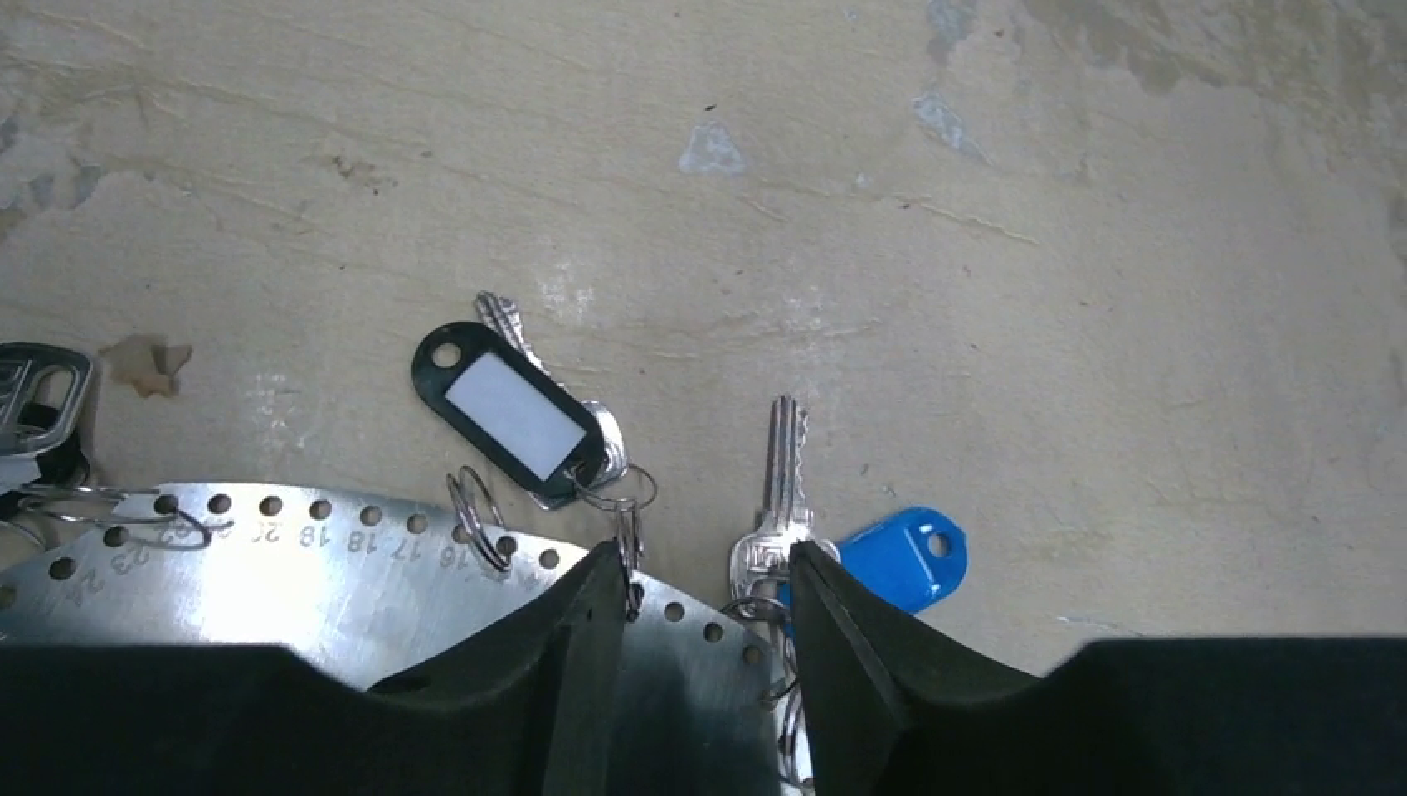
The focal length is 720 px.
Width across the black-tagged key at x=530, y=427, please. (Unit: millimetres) I'd say 22 mm.
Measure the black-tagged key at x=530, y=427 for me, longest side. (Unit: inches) About 1.9 in, I think.
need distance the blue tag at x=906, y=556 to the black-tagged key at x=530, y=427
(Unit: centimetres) Just about 8.8 cm.
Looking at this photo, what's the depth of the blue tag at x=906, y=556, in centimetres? Maybe 16.1 cm.
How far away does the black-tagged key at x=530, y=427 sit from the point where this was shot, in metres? Depth: 0.158 m.
